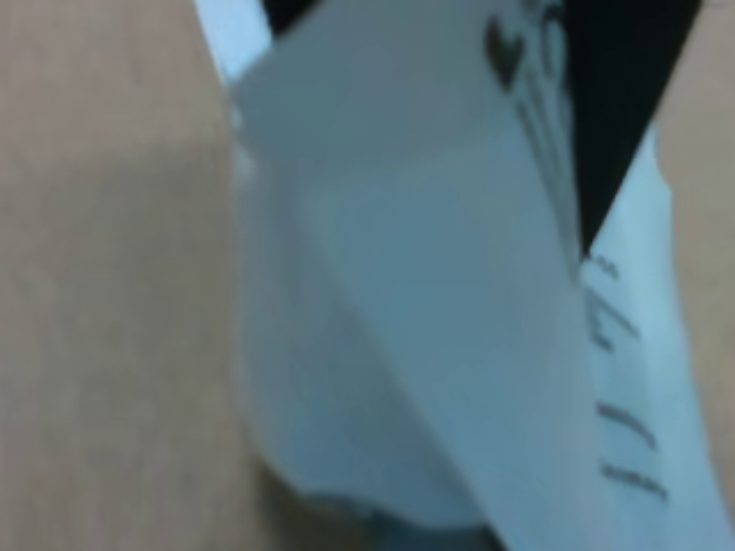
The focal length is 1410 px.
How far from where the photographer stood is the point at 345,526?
11.6cm

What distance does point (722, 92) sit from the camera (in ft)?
0.515

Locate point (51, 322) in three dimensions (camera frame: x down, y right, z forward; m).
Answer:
(0.004, -0.028, 0.126)

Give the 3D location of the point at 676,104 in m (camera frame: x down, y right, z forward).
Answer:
(-0.019, 0.034, 0.154)

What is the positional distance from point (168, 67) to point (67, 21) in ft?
0.041

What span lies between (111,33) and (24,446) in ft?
0.172

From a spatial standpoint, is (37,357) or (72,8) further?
(72,8)

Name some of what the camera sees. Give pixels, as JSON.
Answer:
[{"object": "cotton packet", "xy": [455, 363]}]

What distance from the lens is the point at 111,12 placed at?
154 mm

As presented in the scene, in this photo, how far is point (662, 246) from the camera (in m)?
0.137

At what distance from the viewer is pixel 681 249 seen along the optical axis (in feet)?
0.459

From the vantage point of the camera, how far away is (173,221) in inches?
5.32

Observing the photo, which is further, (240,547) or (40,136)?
(40,136)

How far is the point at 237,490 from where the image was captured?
0.117 meters

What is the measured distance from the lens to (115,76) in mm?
147
